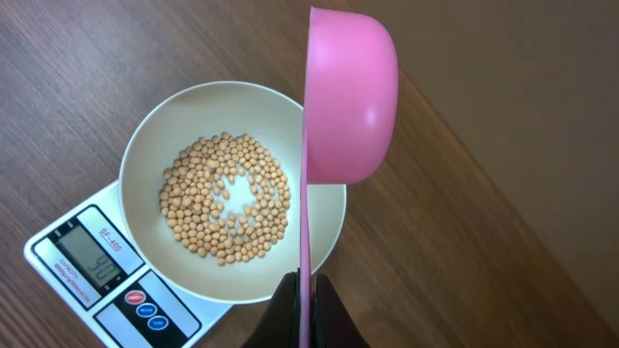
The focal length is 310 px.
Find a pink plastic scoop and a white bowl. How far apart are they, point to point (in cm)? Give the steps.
Pink plastic scoop: pixel (351, 72), depth ≈ 9.4 cm
White bowl: pixel (239, 107), depth ≈ 27.4 cm
Offset across the image ≈ 7.7 cm
Depth offset = 27.4 − 9.4 = 18.0 cm
Straight-line distance = √(offset across the image² + depth offset²) = √(7.7² + 18.0²) = 19.6 cm
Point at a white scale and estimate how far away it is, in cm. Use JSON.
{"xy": [138, 312], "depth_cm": 25.8}
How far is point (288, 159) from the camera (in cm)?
30.8
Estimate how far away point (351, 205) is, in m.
0.381
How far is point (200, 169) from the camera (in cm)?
26.7
